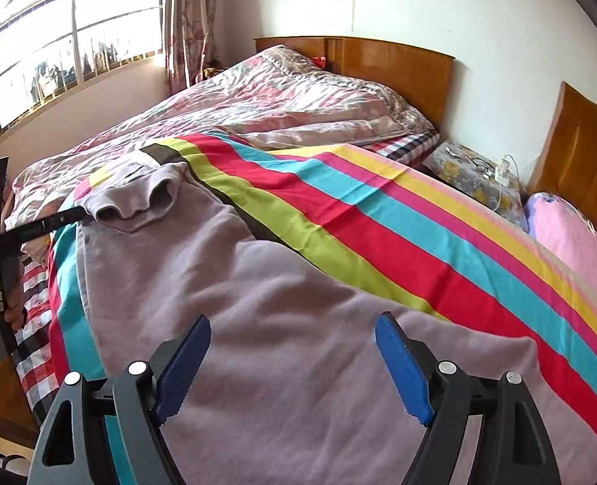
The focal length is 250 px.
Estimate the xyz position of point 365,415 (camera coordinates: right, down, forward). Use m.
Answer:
(0.048, 0.120, 0.143)

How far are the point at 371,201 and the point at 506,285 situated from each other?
0.22 meters

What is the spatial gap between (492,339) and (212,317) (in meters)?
0.25

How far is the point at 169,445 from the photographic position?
0.12 meters

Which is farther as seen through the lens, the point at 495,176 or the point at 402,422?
the point at 495,176

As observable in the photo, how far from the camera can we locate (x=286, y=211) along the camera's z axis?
30.6cm

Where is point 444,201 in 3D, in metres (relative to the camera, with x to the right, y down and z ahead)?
(0.230, -0.066, 0.346)

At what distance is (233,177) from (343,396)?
321 millimetres

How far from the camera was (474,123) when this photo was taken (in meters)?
1.04

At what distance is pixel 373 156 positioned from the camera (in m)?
0.44

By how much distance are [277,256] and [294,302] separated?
49mm

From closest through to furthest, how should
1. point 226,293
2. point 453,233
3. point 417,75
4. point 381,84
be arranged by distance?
1. point 226,293
2. point 453,233
3. point 417,75
4. point 381,84

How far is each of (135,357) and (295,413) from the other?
0.452ft

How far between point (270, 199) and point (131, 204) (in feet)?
0.63

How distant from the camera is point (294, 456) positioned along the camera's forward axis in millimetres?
123

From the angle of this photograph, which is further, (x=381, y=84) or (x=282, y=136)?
(x=381, y=84)

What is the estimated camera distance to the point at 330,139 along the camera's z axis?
0.89 metres

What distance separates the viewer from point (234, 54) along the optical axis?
1.82 m

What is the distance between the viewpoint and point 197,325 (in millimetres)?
98

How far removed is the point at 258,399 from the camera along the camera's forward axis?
6.04 inches

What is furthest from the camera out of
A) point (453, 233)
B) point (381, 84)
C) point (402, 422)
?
point (381, 84)

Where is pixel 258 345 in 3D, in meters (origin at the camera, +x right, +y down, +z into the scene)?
(-0.031, 0.079, 0.183)

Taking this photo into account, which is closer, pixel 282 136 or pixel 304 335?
pixel 304 335
